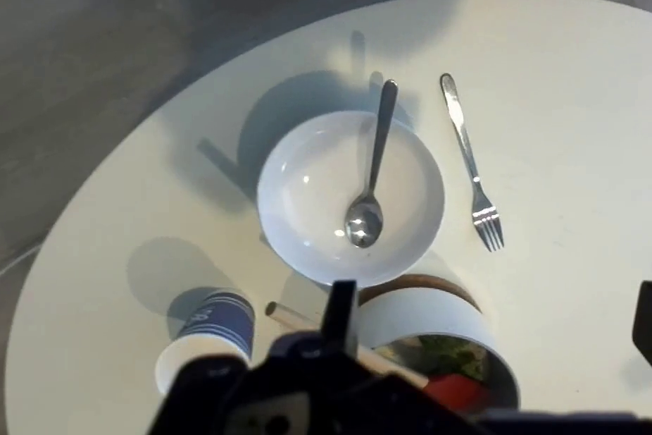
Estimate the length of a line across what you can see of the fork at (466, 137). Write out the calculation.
True size ~ 19.4 cm
Edges: (452, 76), (493, 251)
Size in pixels = sqrt((493 - 452)**2 + (251 - 76)**2) = 180 px
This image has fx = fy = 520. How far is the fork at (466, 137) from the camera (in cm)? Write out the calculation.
Depth = focal length * true size / size in pixels = 520 * 19.4 / 180 = 56.0 cm
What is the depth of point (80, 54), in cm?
112.4
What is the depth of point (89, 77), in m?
1.145
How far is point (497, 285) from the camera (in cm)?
60.3
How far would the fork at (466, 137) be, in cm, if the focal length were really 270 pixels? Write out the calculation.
Depth = focal length * true size / size in pixels = 270 * 19.4 / 180 = 29.1 cm
